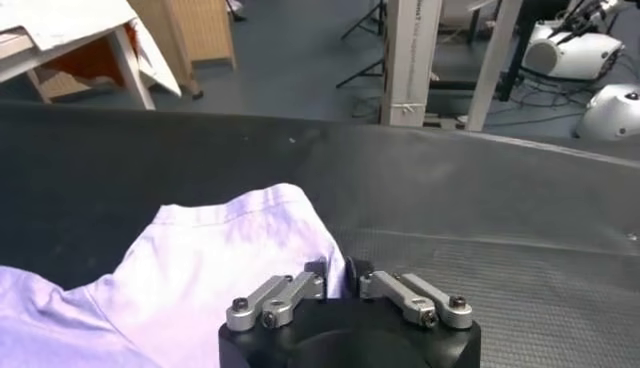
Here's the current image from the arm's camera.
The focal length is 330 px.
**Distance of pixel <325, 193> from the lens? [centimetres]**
The camera is separated from pixel <325, 193> by 28.3 centimeters.

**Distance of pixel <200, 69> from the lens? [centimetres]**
The camera is separated from pixel <200, 69> by 253.4 centimeters.

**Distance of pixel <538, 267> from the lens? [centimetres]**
The camera is separated from pixel <538, 267> by 22.2 centimeters.

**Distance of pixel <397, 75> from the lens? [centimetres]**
The camera is separated from pixel <397, 75> by 101.0 centimeters.

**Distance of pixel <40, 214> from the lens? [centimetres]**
The camera is separated from pixel <40, 214> by 27.7 centimeters.

